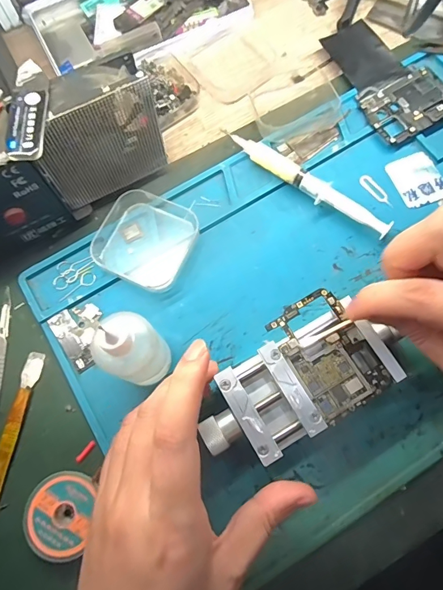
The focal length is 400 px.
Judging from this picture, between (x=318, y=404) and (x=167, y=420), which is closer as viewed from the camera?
(x=167, y=420)

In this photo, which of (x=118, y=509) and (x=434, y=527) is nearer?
(x=118, y=509)

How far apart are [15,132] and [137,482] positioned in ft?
0.613

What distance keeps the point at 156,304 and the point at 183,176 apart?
10.8cm

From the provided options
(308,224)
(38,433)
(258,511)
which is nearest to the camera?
(258,511)

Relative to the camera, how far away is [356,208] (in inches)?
11.04

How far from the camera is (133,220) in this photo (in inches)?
11.49

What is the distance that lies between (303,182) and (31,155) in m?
0.176

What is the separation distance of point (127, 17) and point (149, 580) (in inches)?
16.19

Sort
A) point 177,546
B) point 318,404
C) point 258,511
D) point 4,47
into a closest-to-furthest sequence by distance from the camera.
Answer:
1. point 177,546
2. point 258,511
3. point 318,404
4. point 4,47

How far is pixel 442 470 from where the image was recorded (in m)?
0.243

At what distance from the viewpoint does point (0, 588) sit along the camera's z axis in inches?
9.08

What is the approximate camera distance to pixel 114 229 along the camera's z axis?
290 millimetres

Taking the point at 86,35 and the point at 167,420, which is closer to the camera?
the point at 167,420

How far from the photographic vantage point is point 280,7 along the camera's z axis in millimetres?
358

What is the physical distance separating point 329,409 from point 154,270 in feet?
0.469

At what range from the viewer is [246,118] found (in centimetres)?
32.5

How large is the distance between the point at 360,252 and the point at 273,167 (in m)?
0.088

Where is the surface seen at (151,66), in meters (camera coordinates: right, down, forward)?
(-0.057, -0.186, 0.325)

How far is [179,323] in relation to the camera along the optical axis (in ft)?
0.894

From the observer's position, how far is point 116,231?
289 millimetres

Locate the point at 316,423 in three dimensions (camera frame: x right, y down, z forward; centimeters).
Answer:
(5.3, 7.1, 22.1)

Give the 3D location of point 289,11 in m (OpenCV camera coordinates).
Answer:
(0.061, -0.253, 0.356)
